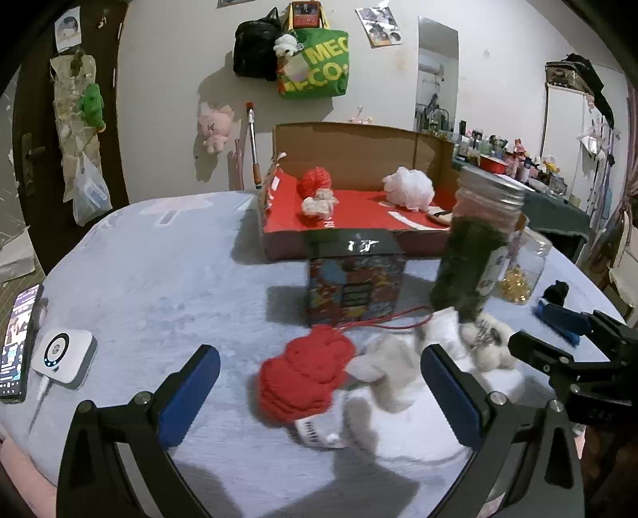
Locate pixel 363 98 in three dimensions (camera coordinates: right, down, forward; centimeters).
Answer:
(23.6, -94.8, 103.5)

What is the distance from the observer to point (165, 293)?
0.681 ft

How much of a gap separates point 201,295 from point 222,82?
1.279m

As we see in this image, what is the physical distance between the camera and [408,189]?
374mm

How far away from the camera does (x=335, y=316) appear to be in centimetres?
18.2

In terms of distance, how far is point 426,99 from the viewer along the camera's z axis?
3.411 ft

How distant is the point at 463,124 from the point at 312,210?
1.494m

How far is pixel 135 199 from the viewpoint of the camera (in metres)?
1.163

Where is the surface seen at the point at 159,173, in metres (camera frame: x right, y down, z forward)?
(-0.933, -0.605, 1.112)

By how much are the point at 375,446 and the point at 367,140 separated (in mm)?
473

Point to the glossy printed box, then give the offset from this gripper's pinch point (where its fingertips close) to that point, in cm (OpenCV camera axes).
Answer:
(353,279), offset (2.3, -3.3, 3.3)

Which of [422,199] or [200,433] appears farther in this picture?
[422,199]

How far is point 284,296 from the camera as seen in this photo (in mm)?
213

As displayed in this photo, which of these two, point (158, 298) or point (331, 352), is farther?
point (158, 298)

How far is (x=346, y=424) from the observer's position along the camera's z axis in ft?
0.406

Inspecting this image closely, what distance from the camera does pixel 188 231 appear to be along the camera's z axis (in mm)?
312

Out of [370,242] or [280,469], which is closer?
[280,469]

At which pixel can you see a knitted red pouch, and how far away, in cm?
[305,377], 12.0 cm

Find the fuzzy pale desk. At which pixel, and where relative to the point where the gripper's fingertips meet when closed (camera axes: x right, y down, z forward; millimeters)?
(160, 279), offset (-173, -32, 94)

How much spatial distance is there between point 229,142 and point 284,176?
956 millimetres
